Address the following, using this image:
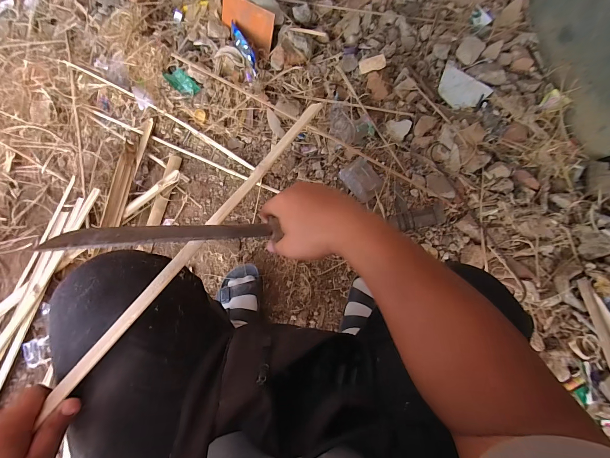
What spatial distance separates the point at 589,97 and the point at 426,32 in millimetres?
531

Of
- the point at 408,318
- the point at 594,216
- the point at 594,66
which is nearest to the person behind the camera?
the point at 408,318

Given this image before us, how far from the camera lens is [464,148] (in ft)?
2.732

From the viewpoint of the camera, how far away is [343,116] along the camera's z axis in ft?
2.836

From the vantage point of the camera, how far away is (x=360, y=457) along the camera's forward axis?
1.000 feet

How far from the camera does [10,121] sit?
0.855 metres

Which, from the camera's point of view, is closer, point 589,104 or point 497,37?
point 589,104

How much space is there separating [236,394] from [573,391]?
0.793 m

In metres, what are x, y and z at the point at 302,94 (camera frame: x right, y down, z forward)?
(-0.008, -0.420, 0.889)

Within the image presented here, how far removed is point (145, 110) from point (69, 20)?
453mm

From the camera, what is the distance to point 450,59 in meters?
0.966

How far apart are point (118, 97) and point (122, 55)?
131 mm

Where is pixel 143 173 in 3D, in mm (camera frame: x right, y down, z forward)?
(-491, -171, 870)

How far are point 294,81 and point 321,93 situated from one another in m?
0.092

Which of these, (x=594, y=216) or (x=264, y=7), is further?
(x=264, y=7)

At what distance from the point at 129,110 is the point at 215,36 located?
1.197 ft

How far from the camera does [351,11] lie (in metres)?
1.007

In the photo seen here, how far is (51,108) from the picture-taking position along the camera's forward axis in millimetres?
868

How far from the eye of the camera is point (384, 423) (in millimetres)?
313

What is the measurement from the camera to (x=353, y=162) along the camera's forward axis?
0.844 m

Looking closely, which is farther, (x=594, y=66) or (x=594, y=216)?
(x=594, y=66)

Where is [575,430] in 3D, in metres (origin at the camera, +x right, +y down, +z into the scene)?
(0.208, 0.154, 0.219)

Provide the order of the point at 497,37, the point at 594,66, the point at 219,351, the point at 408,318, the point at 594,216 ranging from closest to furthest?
1. the point at 408,318
2. the point at 219,351
3. the point at 594,216
4. the point at 594,66
5. the point at 497,37
